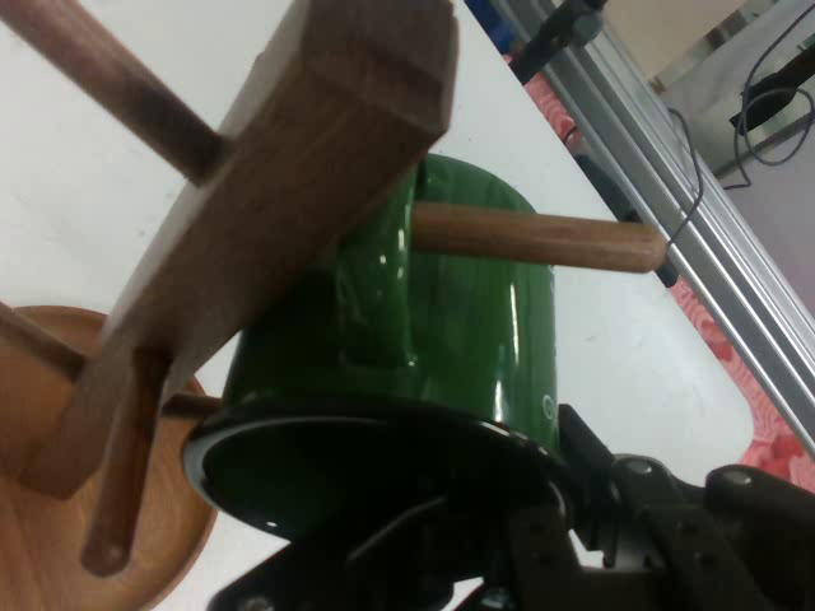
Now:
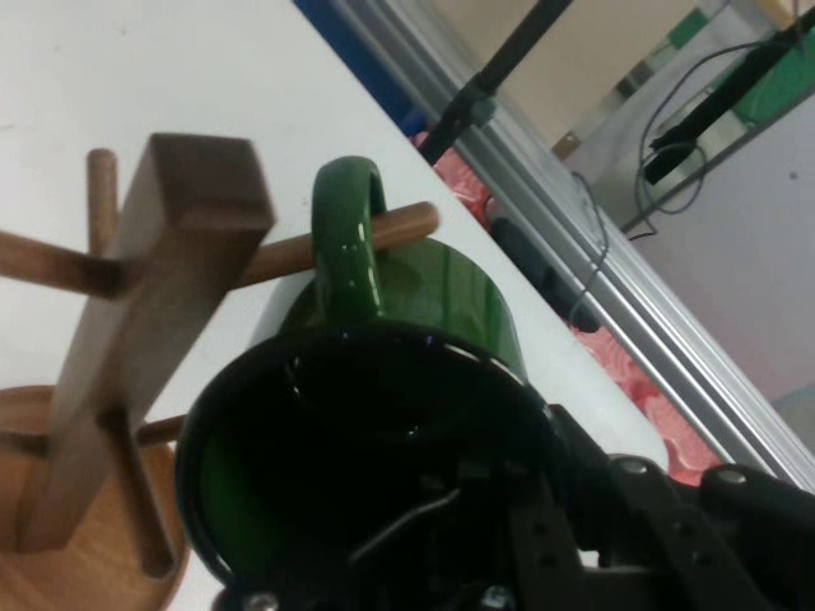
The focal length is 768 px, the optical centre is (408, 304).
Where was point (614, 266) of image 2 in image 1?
[707, 217]
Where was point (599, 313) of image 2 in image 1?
[684, 268]
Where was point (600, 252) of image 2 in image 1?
[693, 200]
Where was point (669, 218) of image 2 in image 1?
[766, 170]
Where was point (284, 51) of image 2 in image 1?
out of view
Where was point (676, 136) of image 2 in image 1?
[778, 83]
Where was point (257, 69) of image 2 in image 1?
out of view
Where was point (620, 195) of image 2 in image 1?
[713, 141]
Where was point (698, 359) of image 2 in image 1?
[787, 325]
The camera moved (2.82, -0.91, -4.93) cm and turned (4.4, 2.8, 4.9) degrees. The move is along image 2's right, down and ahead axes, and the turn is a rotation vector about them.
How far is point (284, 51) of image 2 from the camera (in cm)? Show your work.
In image 1: out of view, so can't triangulate
Depth by eye ≈ 65.9 cm
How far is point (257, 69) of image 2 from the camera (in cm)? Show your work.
In image 1: out of view, so can't triangulate
Depth by eye ≈ 63.3 cm
